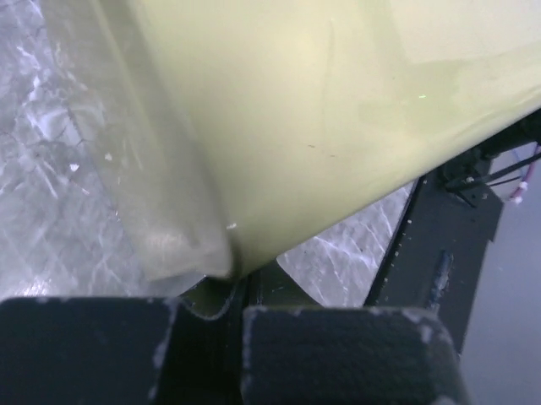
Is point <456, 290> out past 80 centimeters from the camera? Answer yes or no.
no
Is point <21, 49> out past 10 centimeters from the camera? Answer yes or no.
yes
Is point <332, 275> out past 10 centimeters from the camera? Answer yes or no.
yes
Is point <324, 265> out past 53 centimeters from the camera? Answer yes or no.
no
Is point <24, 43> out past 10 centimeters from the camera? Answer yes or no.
yes
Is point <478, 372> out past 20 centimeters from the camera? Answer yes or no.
yes
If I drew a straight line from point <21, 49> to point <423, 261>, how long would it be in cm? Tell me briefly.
39 centimeters or so.
